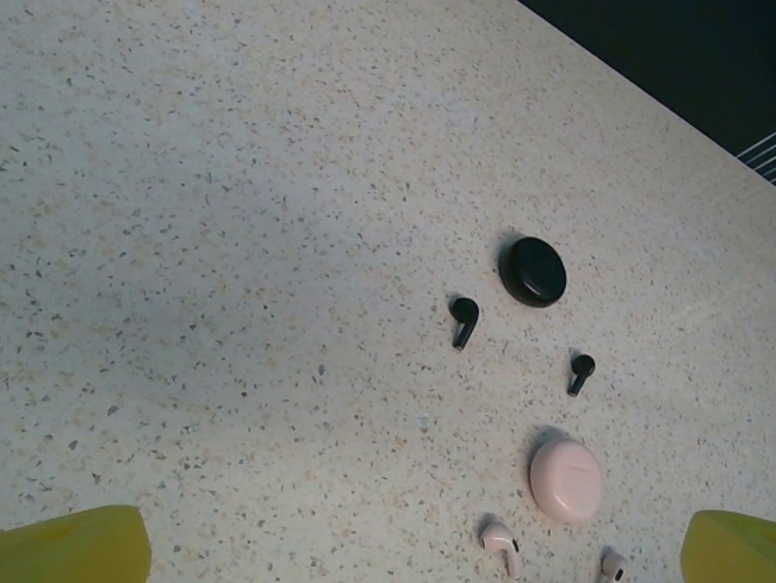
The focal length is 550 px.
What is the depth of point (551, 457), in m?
0.314
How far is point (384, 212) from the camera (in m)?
0.332
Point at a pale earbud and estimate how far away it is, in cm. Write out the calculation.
Position in the image: (497, 538)
Edge pixels: (486, 527), (522, 567)
Span in the image = √((522 − 486)² + (567 − 527)²) = 54 px
Physical span ≈ 2.9 cm
Distance from the camera = focal length × physical span ÷ span in the image = 550 × 2.9 ÷ 54 = 29.5 cm
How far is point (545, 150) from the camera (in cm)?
44.5
